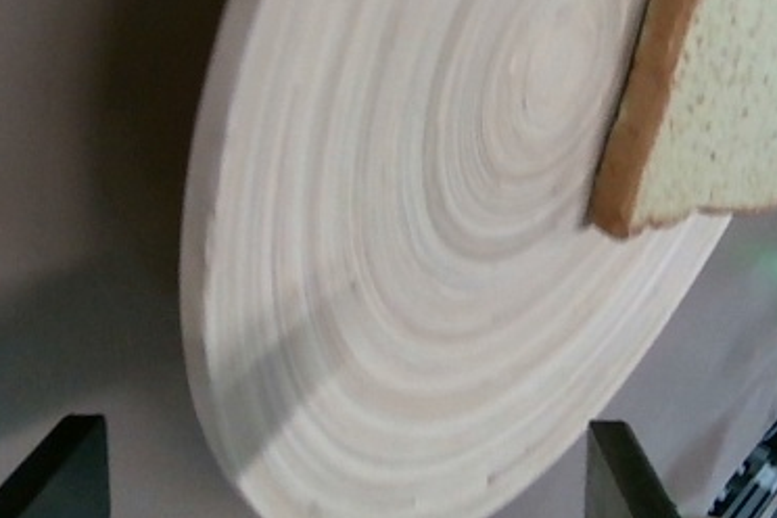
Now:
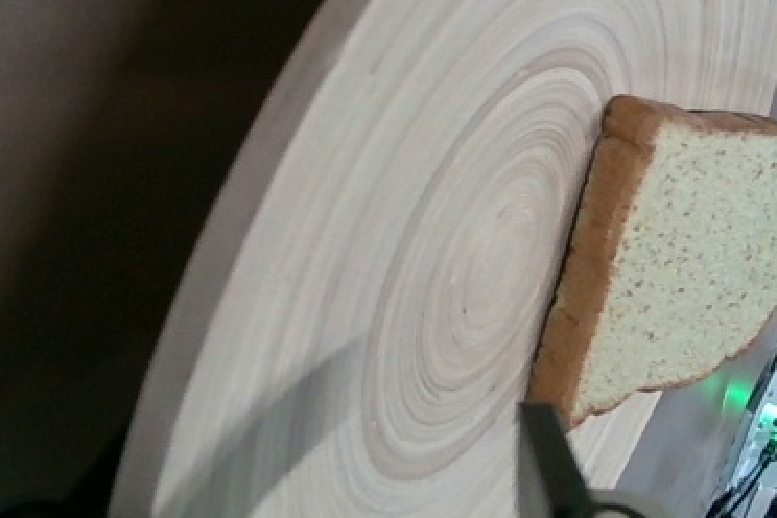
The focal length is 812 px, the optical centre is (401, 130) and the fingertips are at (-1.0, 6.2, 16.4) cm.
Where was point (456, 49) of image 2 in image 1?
out of view
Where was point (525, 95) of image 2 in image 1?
out of view
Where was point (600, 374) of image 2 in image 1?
[659, 186]
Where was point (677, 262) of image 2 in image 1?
[741, 82]
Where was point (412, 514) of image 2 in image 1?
[473, 292]
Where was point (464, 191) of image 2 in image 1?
out of view
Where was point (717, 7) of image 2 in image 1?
out of view
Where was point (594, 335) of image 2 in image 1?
[653, 146]
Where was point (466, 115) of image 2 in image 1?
out of view
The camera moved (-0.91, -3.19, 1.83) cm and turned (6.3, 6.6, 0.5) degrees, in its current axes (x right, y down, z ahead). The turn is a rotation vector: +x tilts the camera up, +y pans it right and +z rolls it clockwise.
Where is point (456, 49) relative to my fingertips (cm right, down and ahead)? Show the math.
Match in image 1: out of view, so can't triangulate
Estimated depth ≈ 15.7 cm
Right of the camera = (x - centre x) · depth / focal length = (456 - 401) · 15.7 / 812 = 1.1 cm
Down from the camera = (y - centre y) · depth / focal length = (49 - 130) · 15.7 / 812 = -1.6 cm
From the fingertips = (right, down, depth) - fingertips = (1.1, -1.6, 15.7) - (-1.0, 6.2, 16.4) = (2.1, -7.8, -0.7) cm
Between the fingers? no
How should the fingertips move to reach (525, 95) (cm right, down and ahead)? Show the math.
Match in image 1: out of view, so can't triangulate
Estimated depth ≈ 20.7 cm
Right of the camera = (x - centre x) · depth / focal length = (525 - 401) · 20.7 / 812 = 3.2 cm
Down from the camera = (y - centre y) · depth / focal length = (95 - 130) · 20.7 / 812 = -0.9 cm
From the fingertips = (right, down, depth) - fingertips = (3.2, -0.9, 20.7) - (-1.0, 6.2, 16.4) = (4.2, -7.1, 4.3) cm
Between the fingers? no
